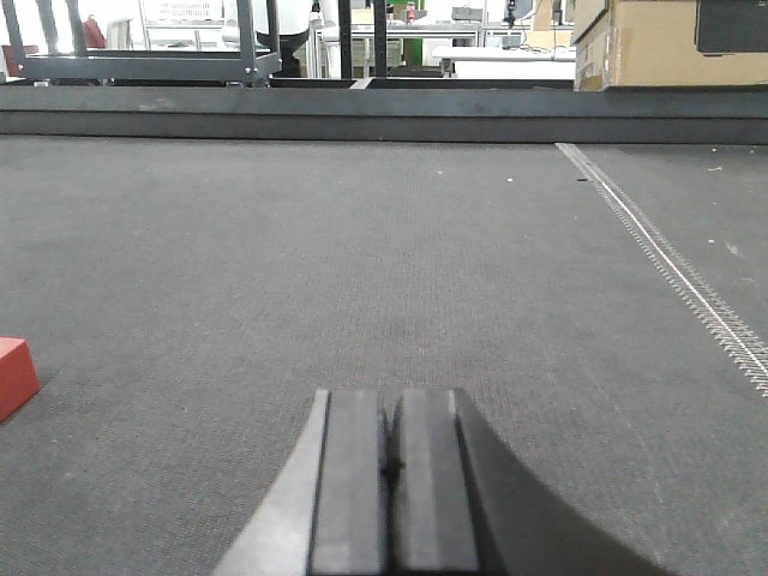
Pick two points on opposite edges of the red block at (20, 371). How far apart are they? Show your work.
Physical span ≈ 3.8 cm
Edge pixels: (20, 340), (20, 406)
Apparent span = 406 - 340 = 66 px
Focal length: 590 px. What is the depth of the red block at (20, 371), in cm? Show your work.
Distance = focal length * physical span / apparent span = 590 * 3.8 / 66 = 34.0 cm
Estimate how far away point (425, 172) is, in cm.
80.0
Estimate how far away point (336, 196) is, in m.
0.705
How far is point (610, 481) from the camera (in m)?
0.285
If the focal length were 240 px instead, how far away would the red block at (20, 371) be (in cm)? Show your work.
Distance = focal length * physical span / apparent span = 240 * 3.8 / 66 = 13.8 cm
